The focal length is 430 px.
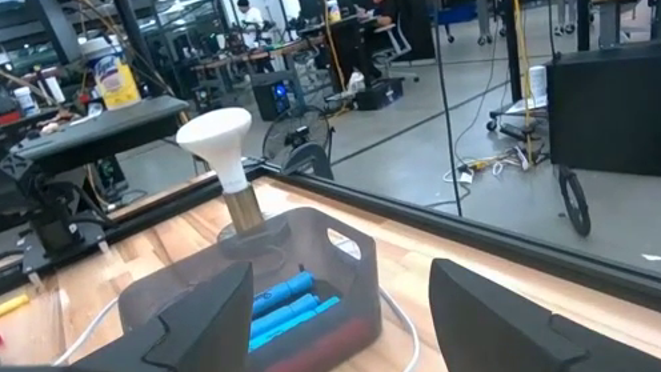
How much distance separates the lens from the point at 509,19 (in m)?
2.600

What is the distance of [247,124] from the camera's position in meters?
0.518

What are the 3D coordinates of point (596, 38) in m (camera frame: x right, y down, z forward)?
(1.456, -0.810, 2.481)

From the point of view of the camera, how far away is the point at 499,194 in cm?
229.6

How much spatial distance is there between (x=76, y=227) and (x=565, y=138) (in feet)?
7.371

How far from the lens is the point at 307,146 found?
2.533 feet

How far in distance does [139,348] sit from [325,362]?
0.943 feet

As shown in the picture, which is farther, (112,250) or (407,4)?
(407,4)

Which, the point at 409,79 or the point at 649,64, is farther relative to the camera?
the point at 409,79

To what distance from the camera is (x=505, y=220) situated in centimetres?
205.2

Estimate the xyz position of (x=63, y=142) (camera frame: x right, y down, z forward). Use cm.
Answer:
(-58.9, -9.8, 91.3)

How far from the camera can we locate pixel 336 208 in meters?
0.624

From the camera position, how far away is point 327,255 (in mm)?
432

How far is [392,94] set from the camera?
4571 millimetres

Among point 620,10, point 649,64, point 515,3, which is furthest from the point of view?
point 515,3

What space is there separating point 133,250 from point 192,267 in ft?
1.075

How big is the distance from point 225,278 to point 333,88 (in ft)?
15.438

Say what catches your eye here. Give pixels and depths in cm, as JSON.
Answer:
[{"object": "dark bin", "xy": [295, 300], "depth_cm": 41.2}]
